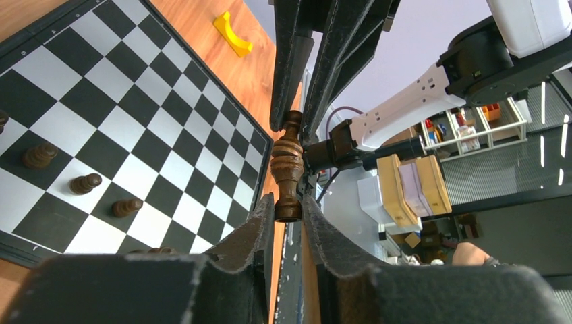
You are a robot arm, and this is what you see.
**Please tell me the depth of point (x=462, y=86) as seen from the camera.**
~385 mm

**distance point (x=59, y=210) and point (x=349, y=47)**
~243 mm

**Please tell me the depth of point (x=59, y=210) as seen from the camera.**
~225 mm

